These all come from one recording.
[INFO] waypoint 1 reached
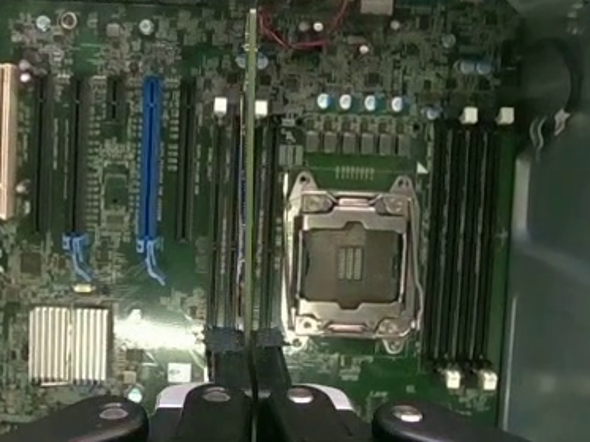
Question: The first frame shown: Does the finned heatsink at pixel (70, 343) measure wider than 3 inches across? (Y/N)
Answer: N.

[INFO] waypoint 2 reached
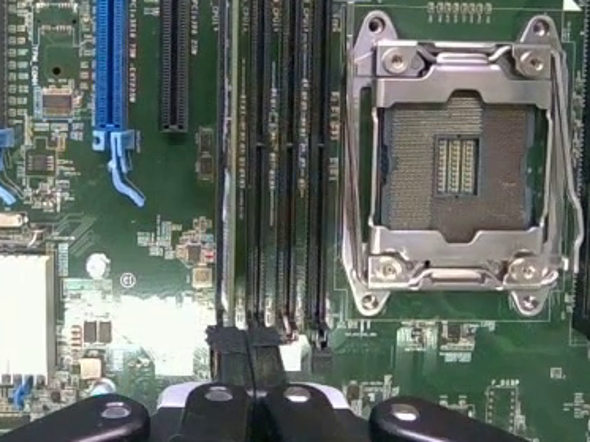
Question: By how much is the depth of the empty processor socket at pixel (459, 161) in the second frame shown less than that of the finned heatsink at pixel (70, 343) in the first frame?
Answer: 5.5 inches.

